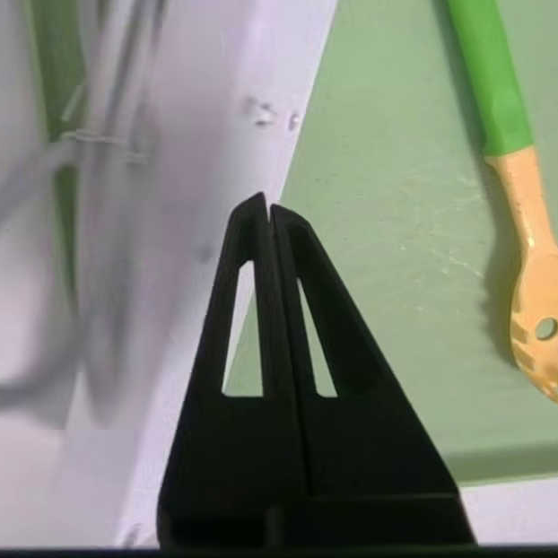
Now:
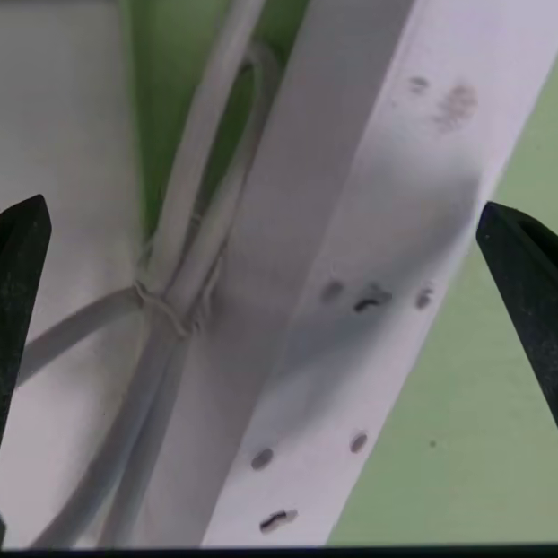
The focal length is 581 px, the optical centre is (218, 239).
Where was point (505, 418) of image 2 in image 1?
[362, 254]
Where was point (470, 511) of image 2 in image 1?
hidden
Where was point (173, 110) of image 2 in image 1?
out of view
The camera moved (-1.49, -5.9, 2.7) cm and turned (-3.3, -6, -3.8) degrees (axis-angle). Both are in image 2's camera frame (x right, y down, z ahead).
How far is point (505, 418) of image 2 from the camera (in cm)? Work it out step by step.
Match in image 1: (362, 254)
Lens distortion: small
Without the rotation = (362, 254) rotated by (3.3, 6, 3.8) degrees = (428, 232)
Shift in y = 232 - 418 = -186 px
Pixels from centre = 232 - 239 = -7 px
Depth = (focal length * move down - pixels from centre * move ahead) / shift = (581 * (-5.9) - (-7) * 2.7) / (-186) = (-3427.9 - (-18.9)) / (-186) = -3409 / (-186) = 18.3 cm
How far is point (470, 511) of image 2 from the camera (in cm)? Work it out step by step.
Match in image 1: hidden, so can't triangulate
Estimated depth ≈ 19.3 cm
